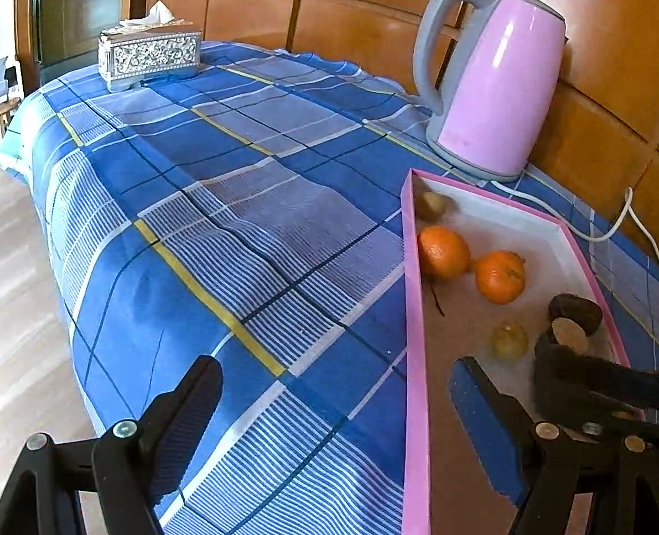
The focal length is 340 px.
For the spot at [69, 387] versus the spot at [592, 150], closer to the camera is the spot at [592, 150].
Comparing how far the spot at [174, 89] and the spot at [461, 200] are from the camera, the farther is the spot at [174, 89].
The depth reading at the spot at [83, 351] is 213 millimeters.
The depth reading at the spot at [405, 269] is 219 millimeters.
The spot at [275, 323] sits 191 millimeters from the camera.
